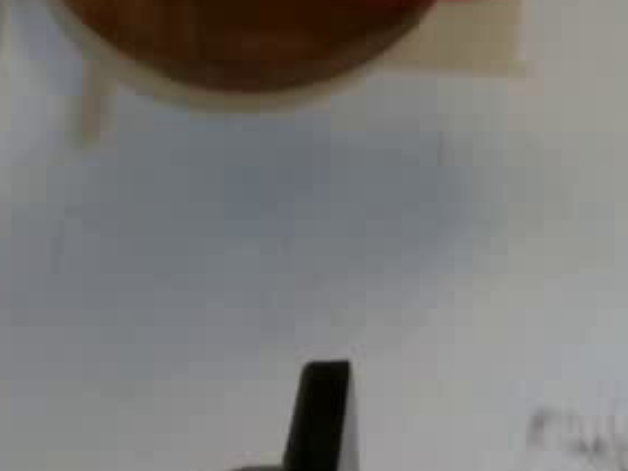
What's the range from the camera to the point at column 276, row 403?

38.8cm

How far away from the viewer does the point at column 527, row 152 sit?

40.0cm

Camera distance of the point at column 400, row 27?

41.0cm

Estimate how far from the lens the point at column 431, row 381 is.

38.3cm

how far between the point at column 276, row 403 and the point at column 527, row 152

10.5cm

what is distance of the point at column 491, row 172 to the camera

40.0cm

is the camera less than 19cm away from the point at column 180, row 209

No

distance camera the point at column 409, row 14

40.9cm

